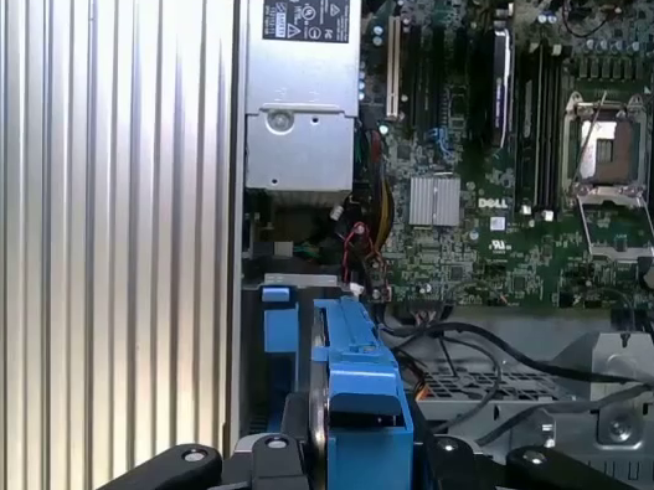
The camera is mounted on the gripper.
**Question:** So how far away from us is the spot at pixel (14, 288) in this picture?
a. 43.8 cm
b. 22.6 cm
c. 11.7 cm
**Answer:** a. 43.8 cm

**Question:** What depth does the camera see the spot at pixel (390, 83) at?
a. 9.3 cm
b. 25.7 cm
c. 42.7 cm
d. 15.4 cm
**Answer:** c. 42.7 cm

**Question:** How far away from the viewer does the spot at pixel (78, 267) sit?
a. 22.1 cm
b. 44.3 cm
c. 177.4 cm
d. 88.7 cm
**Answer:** b. 44.3 cm

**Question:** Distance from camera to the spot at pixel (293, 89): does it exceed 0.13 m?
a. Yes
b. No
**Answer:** a. Yes

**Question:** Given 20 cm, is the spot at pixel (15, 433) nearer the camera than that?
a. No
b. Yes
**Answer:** a. No

